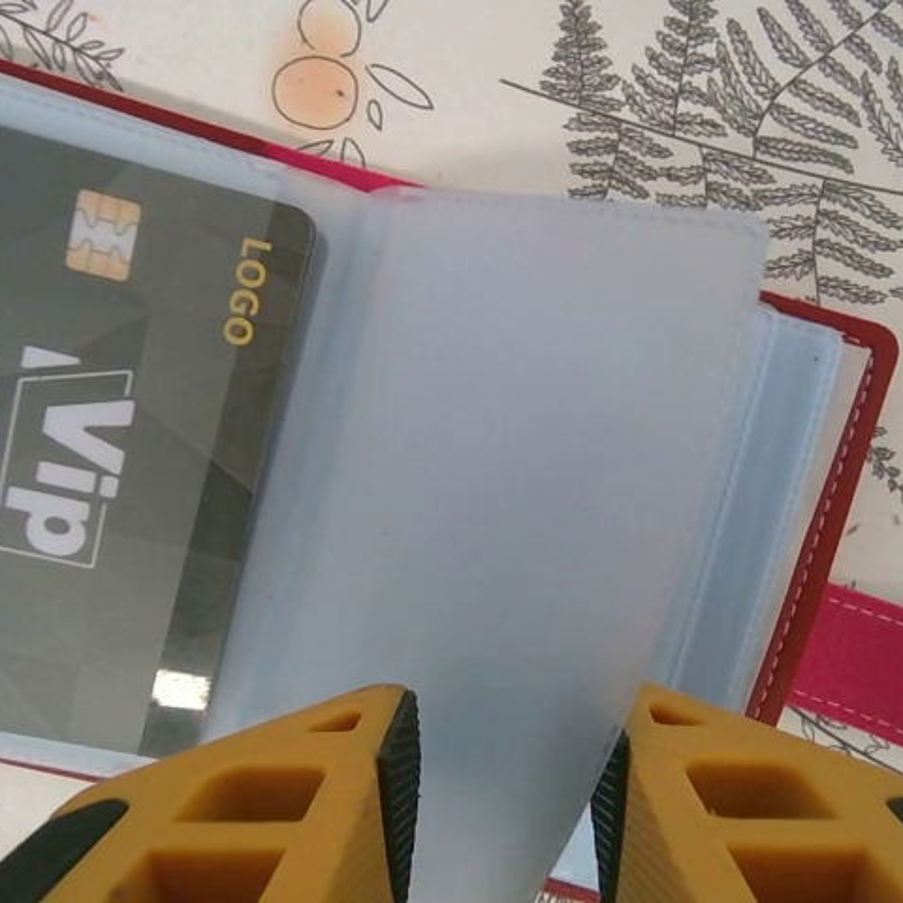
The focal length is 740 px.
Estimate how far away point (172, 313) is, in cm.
10.5
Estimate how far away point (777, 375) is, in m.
0.115
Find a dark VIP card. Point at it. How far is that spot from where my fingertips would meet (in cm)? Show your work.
Where the fingertips would meet: pixel (505, 720), depth ≈ 9.4 cm
Dark VIP card: pixel (98, 309), depth ≈ 10.4 cm
Ahead = object depth - fingertip depth = 10.4 - 9.4 = 1.0 cm
Right of the fingertips ≈ -5.7 cm
Down from the fingertips ≈ -5.4 cm
Distance = sqrt(ahead^2 + right^2 + down^2) = sqrt(1.0^2 + (-5.7)^2 + (-5.4)^2) = 7.9 cm
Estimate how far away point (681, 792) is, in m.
0.065
